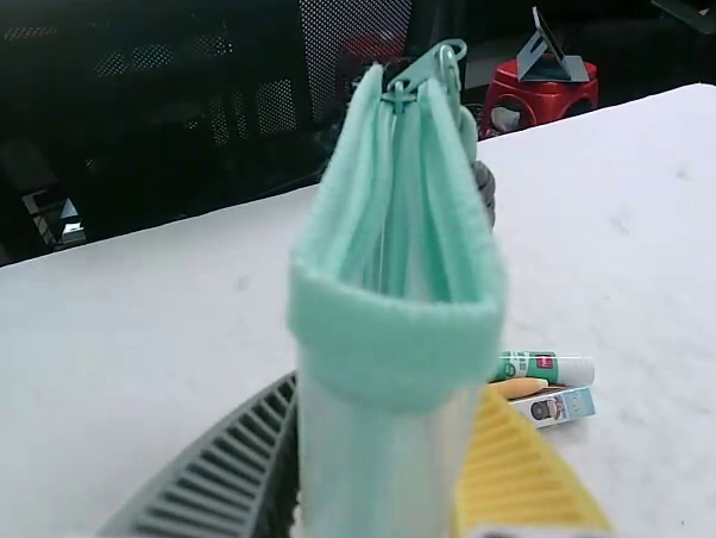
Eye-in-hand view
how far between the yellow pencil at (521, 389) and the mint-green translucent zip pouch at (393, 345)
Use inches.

11.4 in

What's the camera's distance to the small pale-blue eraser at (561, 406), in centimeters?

Depth: 34.0 cm.

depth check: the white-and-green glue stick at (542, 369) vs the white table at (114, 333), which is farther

The white table is further.

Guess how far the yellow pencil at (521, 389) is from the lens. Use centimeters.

34.1 cm.

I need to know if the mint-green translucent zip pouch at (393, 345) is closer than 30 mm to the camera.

No.

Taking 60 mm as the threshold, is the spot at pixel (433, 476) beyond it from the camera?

Yes.

